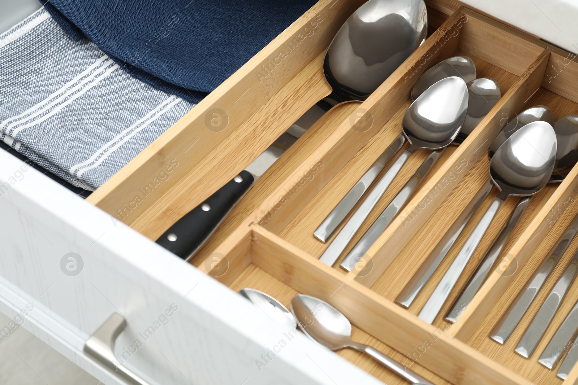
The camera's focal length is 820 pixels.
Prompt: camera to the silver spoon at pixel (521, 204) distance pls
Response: 648 millimetres

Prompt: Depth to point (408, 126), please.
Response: 671 millimetres

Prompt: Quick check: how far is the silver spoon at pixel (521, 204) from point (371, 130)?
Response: 134 millimetres

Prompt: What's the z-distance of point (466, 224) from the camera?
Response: 636 millimetres

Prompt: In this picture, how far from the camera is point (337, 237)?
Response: 626 millimetres

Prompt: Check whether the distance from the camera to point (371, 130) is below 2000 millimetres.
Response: yes

